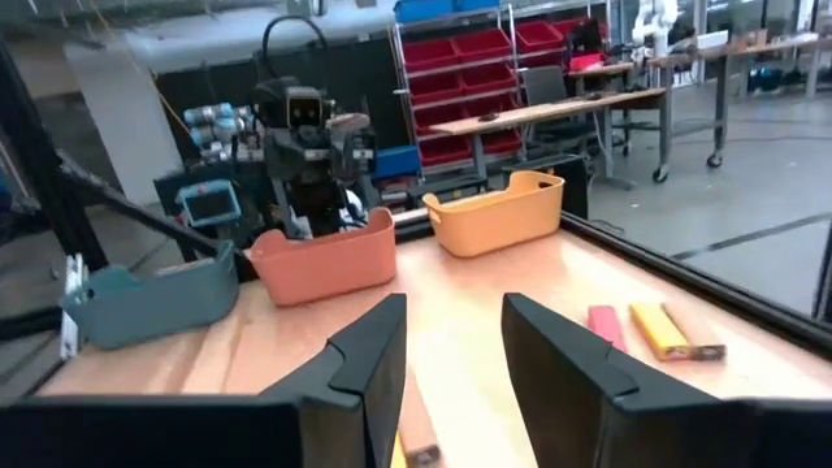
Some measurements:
Lining the jaws up with the yellow block @ <668, 343> requires a translation of 19.9 centimeters right and 15.1 centimeters down.
To line up with the red block @ <602, 317>, the gripper must shift right.
The forward distance from the fingertips along the gripper's axis to the yellow block @ <668, 343> is 20.1 centimeters.
The distance between the lens and the red block @ <602, 317> is 40.5 centimeters.
